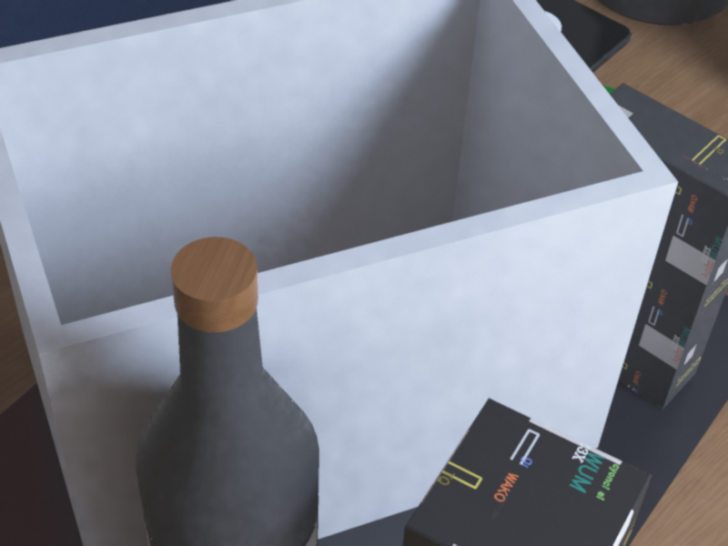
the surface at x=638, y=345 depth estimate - 76.8 cm.
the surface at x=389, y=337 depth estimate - 60.6 cm.
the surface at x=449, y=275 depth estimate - 58.9 cm.
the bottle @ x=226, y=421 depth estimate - 48.7 cm.
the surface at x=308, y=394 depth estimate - 61.5 cm.
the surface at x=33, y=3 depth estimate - 209.7 cm.
